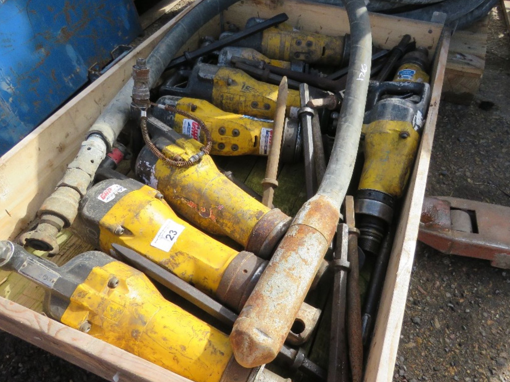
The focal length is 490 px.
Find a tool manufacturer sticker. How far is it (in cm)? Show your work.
Position in the image: (38, 272)
Endpoints: (22, 264), (56, 280)
Size in pixels = sqrt((56 - 22)^2 + (280 - 264)^2) = 38 px
True size: about 6.7 cm
Distance from the camera = focal length * true size / size in pixels = 490 * 6.7 / 38 = 86.4 cm
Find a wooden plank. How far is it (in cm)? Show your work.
Position in the image: (333, 20)
Endpoints: (225, 11), (440, 34)
Size in pixels = sqrt((440 - 225)^2 + (34 - 11)^2) = 216 px
True size: about 74.1 cm
Distance from the camera = focal length * true size / size in pixels = 490 * 74.1 / 216 = 168.1 cm
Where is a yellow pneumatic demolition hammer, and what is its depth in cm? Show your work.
Position in the image: (173, 243)
Endpoints: (85, 197), (316, 323)
Size in pixels = sqrt((316 - 85)^2 + (323 - 197)^2) = 263 px
True size: about 53.7 cm
Distance from the camera = focal length * true size / size in pixels = 490 * 53.7 / 263 = 100.0 cm
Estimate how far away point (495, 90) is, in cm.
207.7
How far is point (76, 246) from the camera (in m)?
1.196
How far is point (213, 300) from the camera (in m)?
0.963
